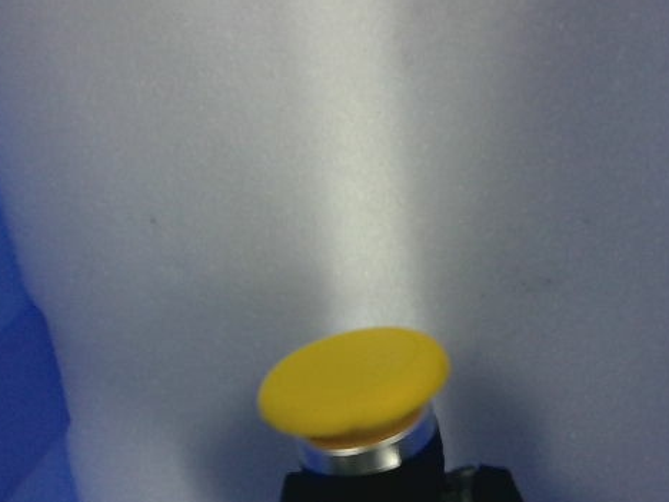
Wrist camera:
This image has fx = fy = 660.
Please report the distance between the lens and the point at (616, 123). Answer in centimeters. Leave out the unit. 15.5
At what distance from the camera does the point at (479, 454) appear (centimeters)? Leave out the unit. 17.6
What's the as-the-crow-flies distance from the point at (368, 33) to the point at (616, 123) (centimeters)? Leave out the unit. 6.1
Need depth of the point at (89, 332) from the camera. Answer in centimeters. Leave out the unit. 16.8
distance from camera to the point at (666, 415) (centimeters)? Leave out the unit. 17.3
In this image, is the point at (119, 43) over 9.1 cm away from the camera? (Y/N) Y
